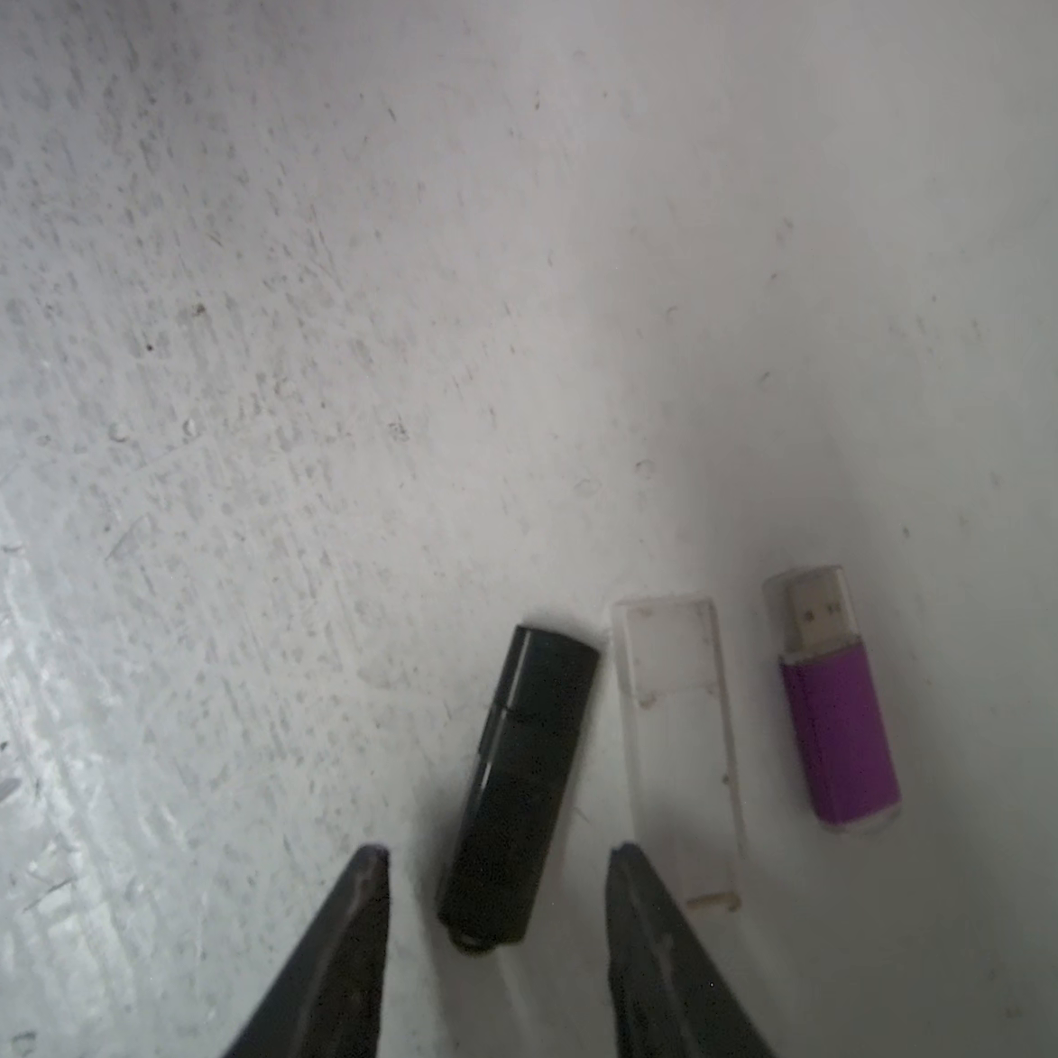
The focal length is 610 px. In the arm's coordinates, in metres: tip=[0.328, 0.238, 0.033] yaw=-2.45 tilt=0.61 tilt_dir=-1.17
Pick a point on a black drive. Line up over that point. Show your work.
Black drive: pixel (519, 786)
Spot straight below the gripper: (487, 850)
Gap right in the image ≈ 0.005 m
Gap up in the image ≈ 0.010 m
Image right, in the arm's axes = (cos(yaw), sin(yaw)) = (cos(-2.45), sin(-2.45)) = (-0.770, -0.638)
Image up, in the arm's axes = (-sin(yaw), cos(yaw)) = (0.638, -0.770)
Move = gap right × image right + gap up × image up = 0.005 × (-0.770, -0.638) + 0.010 × (0.638, -0.770) = (0.003, -0.011) m
New position = tip + move = (0.328, 0.238) + (0.003, -0.011) = (0.331, 0.227) m
Distance to move = √(0.003² + (-0.011)²) = 0.011 m
Lined up before moving (within 0.02 m)? 0.011 < 0.02, so yes
